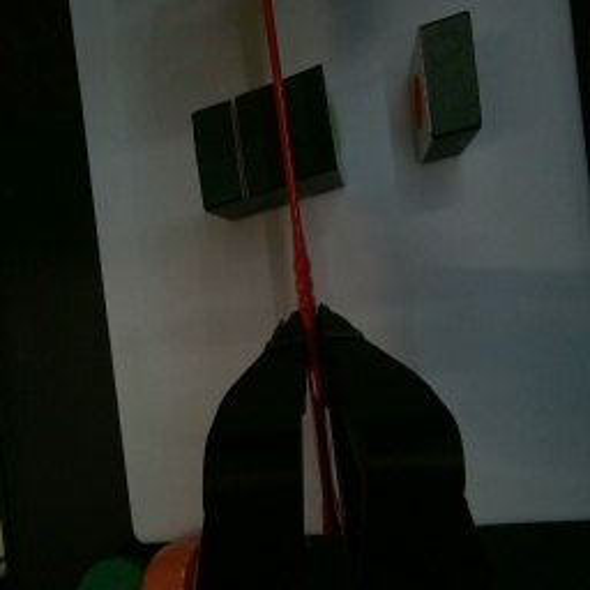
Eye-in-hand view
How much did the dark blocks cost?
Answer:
I can't tell what the blocks cost from a photo.
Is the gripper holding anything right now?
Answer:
Yes, it seems to be holding a red cord
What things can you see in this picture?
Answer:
Dark blocks, a red cord, a white board, a black gripper, and green and orange round things
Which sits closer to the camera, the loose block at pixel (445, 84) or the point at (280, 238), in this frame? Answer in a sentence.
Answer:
It looks like the loose block at pixel (445, 84) is nearer.
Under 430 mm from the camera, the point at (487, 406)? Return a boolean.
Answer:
True
